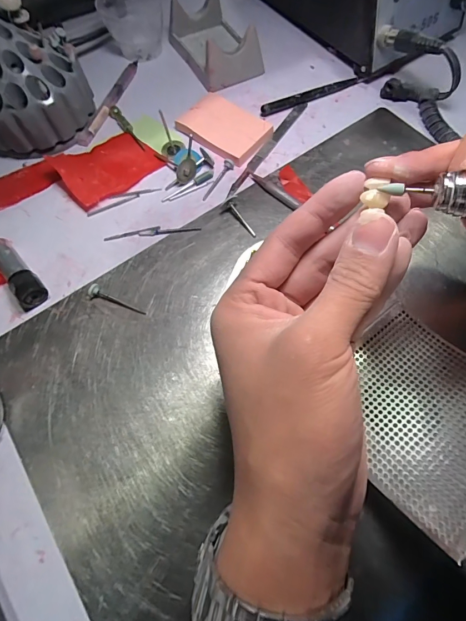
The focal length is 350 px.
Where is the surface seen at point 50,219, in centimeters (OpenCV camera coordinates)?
(-14.6, -7.6, 28.7)

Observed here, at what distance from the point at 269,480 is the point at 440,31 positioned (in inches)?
18.22

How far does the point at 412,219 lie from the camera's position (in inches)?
5.52

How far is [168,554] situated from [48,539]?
0.218 feet

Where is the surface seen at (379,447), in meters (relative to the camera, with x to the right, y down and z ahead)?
(0.081, 0.073, 0.196)

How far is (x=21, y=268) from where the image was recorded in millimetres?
256

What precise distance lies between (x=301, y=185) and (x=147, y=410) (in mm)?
206

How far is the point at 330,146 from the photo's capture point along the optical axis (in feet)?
0.994

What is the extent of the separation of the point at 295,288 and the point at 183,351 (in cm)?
10.8

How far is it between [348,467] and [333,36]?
406 mm

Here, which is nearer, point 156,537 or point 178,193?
point 156,537

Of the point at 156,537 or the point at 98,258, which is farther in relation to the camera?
the point at 98,258

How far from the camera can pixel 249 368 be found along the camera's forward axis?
0.449ft

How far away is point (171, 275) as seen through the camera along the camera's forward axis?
0.263m

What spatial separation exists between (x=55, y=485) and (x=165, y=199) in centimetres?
21.0

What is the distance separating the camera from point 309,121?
12.42 inches

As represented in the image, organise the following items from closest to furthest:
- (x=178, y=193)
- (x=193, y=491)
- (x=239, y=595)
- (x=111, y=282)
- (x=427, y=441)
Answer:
(x=239, y=595) < (x=427, y=441) < (x=193, y=491) < (x=111, y=282) < (x=178, y=193)

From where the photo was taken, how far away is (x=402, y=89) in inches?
12.25

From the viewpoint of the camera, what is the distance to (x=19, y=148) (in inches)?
11.83

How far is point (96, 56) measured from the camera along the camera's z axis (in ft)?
1.225

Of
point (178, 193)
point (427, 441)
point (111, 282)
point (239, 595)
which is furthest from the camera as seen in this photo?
point (178, 193)

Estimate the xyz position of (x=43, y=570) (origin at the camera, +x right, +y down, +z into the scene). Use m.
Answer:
(-0.098, 0.134, 0.207)
